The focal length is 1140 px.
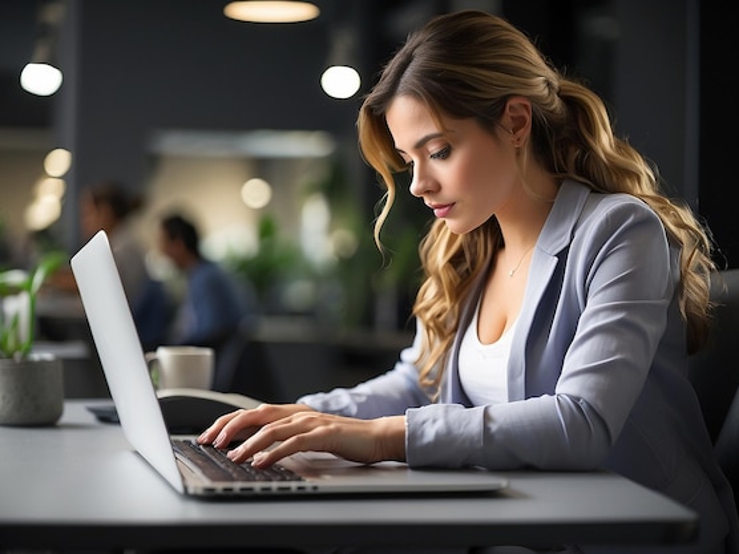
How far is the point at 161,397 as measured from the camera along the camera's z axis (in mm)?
1848

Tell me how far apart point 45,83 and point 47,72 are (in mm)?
830

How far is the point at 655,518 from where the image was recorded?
112 centimetres

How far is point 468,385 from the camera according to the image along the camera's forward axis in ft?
6.51

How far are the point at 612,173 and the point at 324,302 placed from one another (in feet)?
30.0

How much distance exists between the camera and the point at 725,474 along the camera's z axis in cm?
177

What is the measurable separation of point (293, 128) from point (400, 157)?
363 inches

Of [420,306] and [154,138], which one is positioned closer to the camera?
[420,306]

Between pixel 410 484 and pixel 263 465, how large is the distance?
193 mm

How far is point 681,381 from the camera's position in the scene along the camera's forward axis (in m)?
1.75

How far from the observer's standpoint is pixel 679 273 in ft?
5.91

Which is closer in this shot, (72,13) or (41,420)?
(41,420)

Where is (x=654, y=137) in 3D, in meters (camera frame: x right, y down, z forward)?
(0.79, -0.39, 3.15)

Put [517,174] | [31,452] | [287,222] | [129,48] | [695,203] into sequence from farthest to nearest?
[287,222] → [129,48] → [695,203] → [517,174] → [31,452]

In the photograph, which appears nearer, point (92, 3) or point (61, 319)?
point (61, 319)

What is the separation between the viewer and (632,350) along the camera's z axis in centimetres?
156

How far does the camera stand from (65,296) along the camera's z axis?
8.53 metres

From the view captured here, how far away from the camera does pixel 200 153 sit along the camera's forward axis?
53.9 ft

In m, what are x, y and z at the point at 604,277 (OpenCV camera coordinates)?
(0.34, 0.00, 1.66)

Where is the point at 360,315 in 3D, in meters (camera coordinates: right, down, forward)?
(-0.07, 0.32, 9.38)

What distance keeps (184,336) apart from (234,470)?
6.58 metres

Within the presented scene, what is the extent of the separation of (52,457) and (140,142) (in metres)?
9.68

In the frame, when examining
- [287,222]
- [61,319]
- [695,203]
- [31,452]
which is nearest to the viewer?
[31,452]
